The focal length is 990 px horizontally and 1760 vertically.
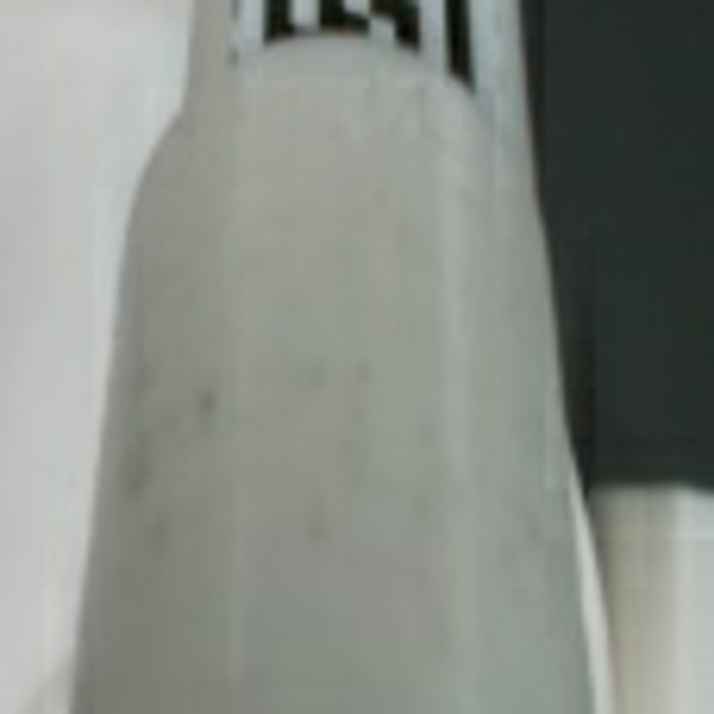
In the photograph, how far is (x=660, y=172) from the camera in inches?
9.33

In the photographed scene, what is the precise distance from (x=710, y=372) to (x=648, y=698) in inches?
2.15

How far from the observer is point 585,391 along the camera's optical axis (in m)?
0.23

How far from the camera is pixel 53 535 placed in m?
0.18

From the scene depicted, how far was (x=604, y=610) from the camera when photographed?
213mm

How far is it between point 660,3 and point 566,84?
0.092 ft

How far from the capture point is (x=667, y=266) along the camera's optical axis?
236mm

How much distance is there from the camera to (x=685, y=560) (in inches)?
7.92

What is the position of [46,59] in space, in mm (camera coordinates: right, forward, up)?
(-59, 184, 32)

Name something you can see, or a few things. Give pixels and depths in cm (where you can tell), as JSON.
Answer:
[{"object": "leg", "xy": [347, 454]}, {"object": "small white block", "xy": [679, 629], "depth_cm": 20.1}]

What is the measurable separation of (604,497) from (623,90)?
0.06m

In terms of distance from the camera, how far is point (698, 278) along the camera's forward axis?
0.24 meters

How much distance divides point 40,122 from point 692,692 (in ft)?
0.46

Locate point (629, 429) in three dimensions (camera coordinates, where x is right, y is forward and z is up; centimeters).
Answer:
(6.1, 23.0, -0.9)

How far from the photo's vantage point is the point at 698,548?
20.1 cm
